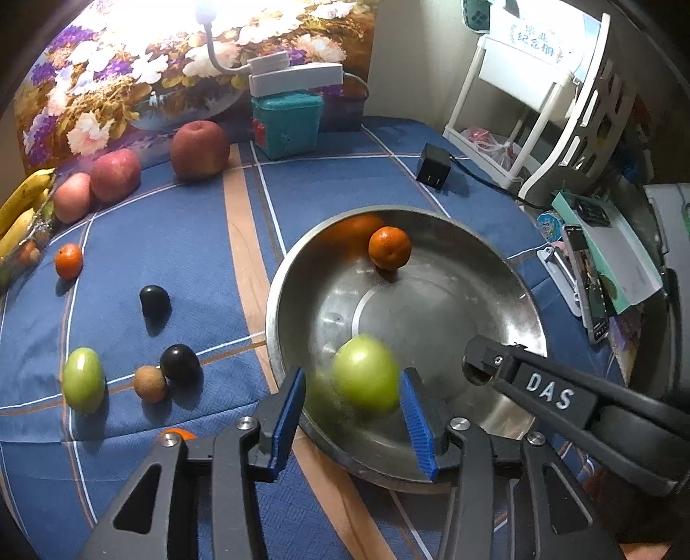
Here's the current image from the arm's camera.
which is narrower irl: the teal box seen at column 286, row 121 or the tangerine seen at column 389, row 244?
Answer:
The tangerine
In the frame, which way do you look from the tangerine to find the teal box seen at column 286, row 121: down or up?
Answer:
Up
